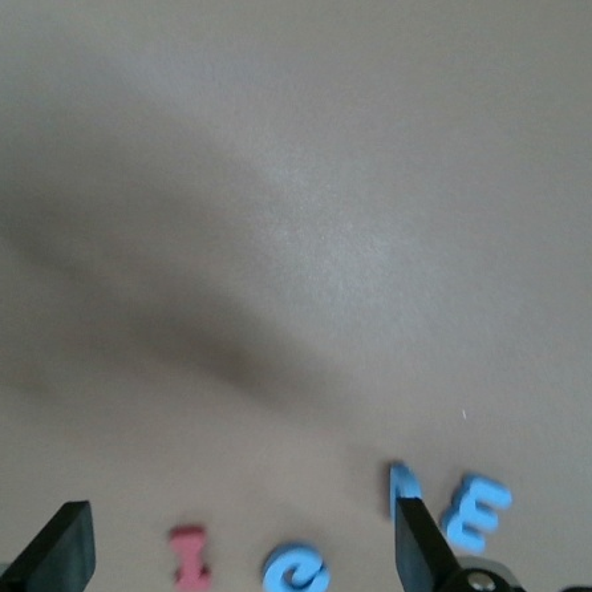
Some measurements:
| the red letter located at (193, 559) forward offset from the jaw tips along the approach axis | 8.6 centimeters |
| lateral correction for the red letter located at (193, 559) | left |
